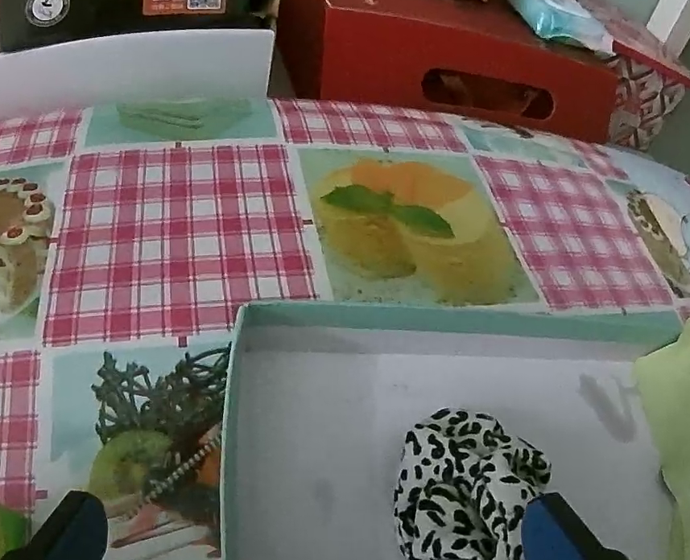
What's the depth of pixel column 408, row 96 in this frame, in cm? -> 41.0 centimeters
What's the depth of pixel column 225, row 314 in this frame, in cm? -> 20.7 centimeters
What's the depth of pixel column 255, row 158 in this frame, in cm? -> 27.2 centimeters
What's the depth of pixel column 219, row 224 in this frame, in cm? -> 23.8 centimeters
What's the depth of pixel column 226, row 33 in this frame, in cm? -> 31.1 centimeters
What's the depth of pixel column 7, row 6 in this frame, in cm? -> 24.0 centimeters
